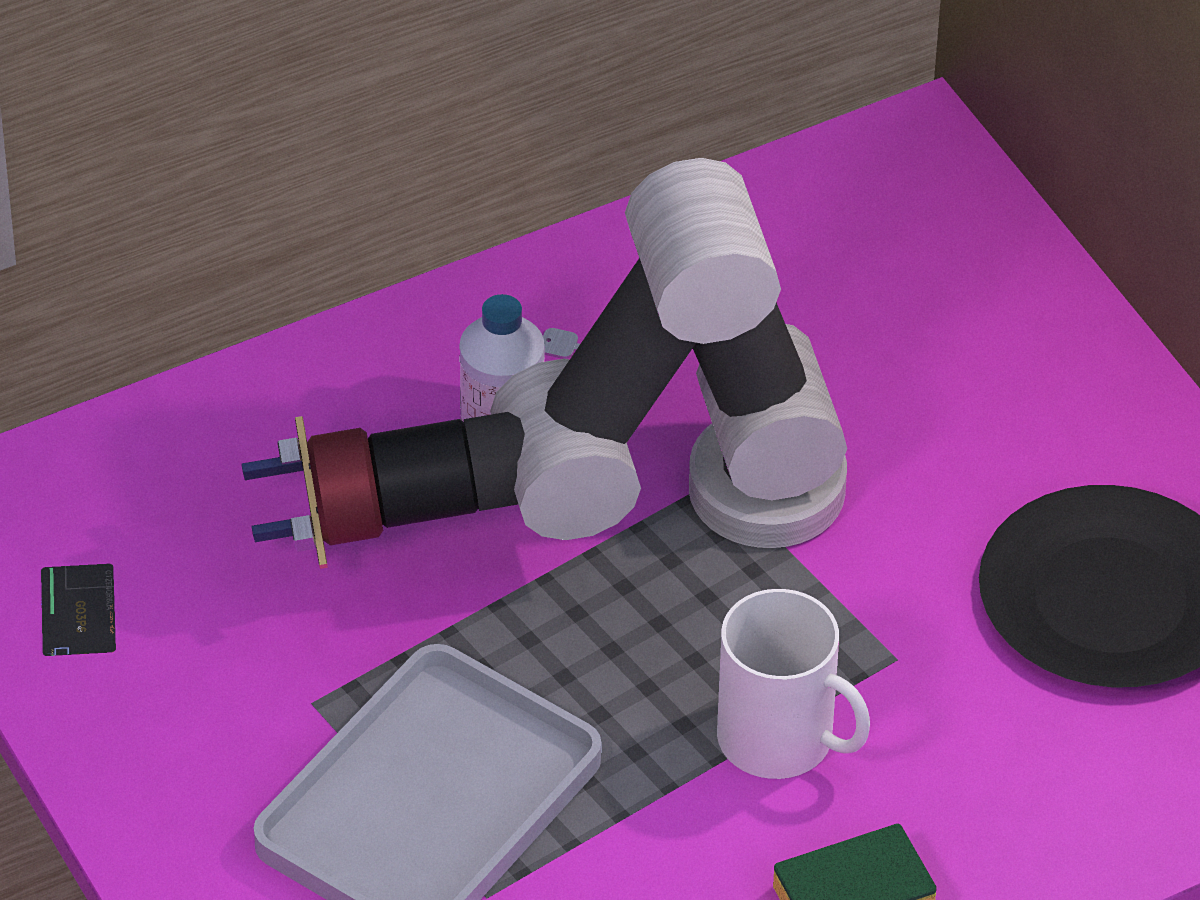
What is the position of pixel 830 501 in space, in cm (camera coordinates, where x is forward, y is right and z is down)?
(406.2, 17.3, 3.9)

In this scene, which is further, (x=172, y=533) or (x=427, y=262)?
(x=427, y=262)

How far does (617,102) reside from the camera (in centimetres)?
552.5

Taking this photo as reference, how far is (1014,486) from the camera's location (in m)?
4.12

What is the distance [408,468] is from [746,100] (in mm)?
1650

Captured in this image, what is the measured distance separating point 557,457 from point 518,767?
22.7 cm

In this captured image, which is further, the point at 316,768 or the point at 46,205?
the point at 46,205

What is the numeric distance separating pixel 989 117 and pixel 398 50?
1.33 metres

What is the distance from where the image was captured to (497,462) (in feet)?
12.96

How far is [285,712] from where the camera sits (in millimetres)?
3962

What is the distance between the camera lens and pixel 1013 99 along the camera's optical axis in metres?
4.31

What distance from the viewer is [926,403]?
4173 millimetres

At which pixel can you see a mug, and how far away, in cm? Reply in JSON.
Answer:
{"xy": [782, 685], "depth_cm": 384.6}

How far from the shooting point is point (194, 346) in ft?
17.36

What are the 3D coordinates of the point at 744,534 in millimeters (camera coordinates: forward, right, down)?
(4060, 108, 63)

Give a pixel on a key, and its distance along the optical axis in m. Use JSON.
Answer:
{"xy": [560, 343], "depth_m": 4.207}

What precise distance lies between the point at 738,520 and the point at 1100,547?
275mm

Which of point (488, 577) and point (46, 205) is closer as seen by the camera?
point (488, 577)

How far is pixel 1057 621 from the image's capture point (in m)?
4.02
